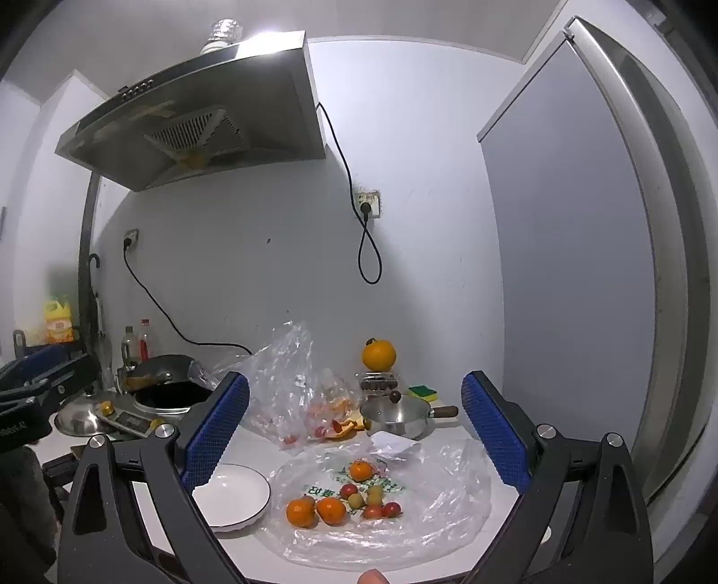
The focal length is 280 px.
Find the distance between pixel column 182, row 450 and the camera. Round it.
~6 centimeters
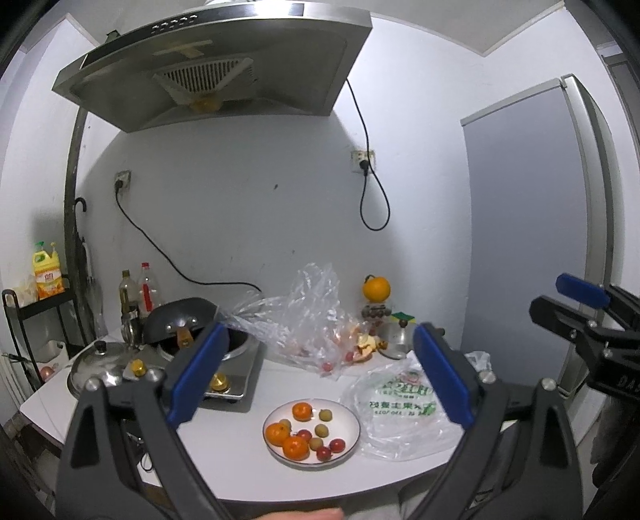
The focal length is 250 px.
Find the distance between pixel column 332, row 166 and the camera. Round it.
~88 centimeters
